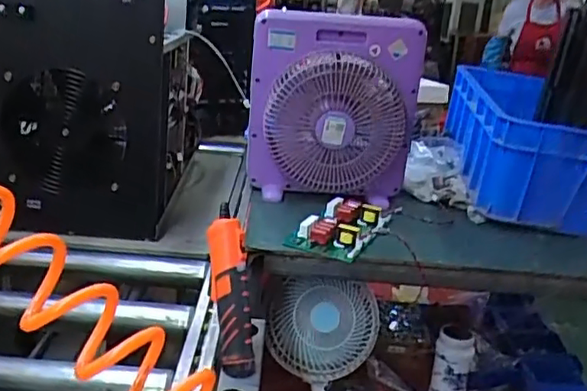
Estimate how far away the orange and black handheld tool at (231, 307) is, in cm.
75.0
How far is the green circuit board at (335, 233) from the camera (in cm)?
102.3
